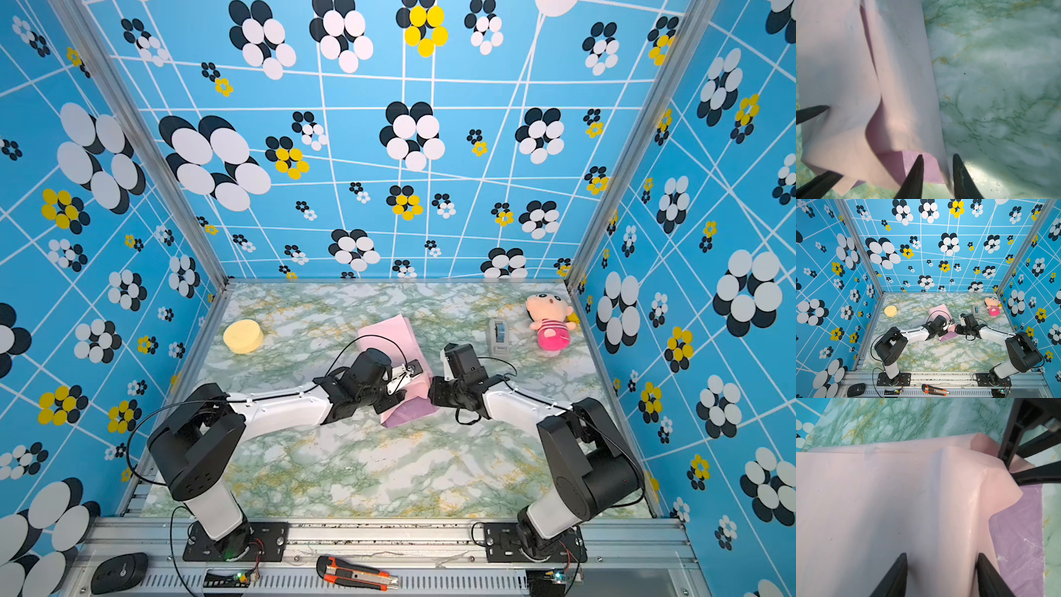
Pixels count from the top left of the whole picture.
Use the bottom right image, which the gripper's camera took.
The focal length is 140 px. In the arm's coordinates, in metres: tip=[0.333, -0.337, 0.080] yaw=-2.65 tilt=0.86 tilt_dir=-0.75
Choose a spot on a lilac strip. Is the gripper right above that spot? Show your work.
Lilac strip: at (1019, 537)
Where the gripper would land: (940, 560)
Offset right in the picture ~ 0.058 m
Offset up in the picture ~ 0.012 m
Picture right, in the arm's axes = (cos(yaw), sin(yaw)) = (cos(-2.65), sin(-2.65)) = (-0.882, -0.472)
Picture up, in the arm's axes = (-sin(yaw), cos(yaw)) = (0.472, -0.882)
Move = offset right * picture right + offset up * picture up = 0.058 * (-0.882, -0.472) + 0.012 * (0.472, -0.882) = (-0.045, -0.038) m
New position = tip + move = (0.333, -0.337) + (-0.045, -0.038) = (0.288, -0.375) m
Distance to move = sqrt((-0.045)**2 + (-0.038)**2) = 0.059 m
Lined up (within 0.02 m)? 0.059 >= 0.02, so no
